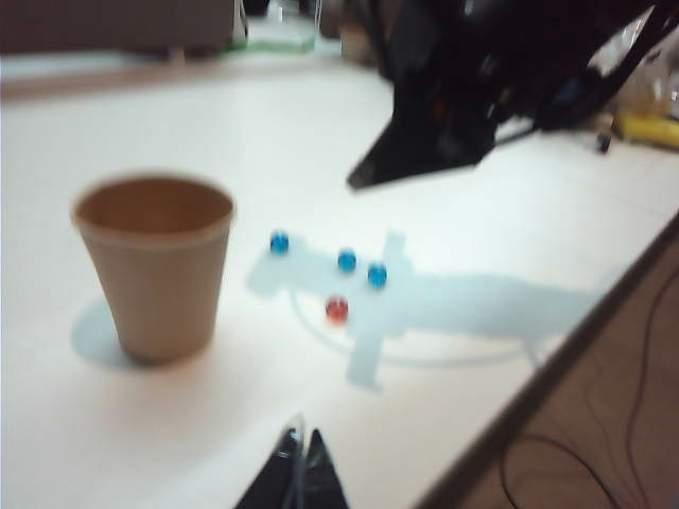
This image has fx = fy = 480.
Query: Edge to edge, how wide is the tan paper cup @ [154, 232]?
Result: 0.066 metres.
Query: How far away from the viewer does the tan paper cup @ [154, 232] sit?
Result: 0.284 metres.
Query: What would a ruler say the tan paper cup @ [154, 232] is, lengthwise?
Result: 0.102 metres.
